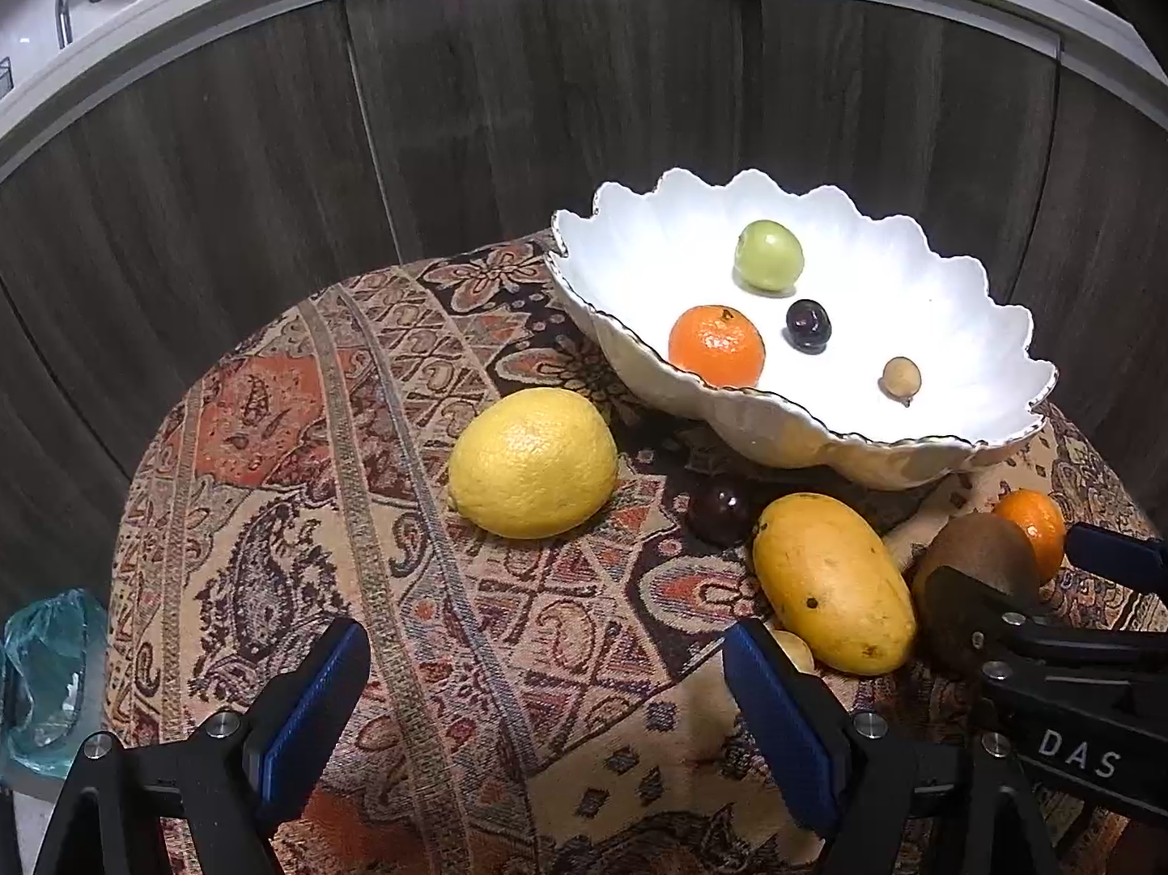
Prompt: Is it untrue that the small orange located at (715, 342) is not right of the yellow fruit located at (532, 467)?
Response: yes

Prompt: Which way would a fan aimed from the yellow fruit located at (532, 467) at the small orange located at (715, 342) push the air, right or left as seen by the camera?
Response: right

